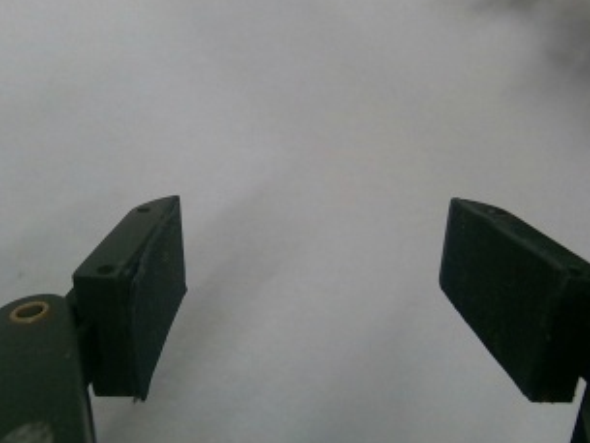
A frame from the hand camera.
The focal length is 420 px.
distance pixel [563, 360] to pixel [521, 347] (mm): 7
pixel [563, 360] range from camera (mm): 75
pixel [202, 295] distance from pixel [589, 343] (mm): 107
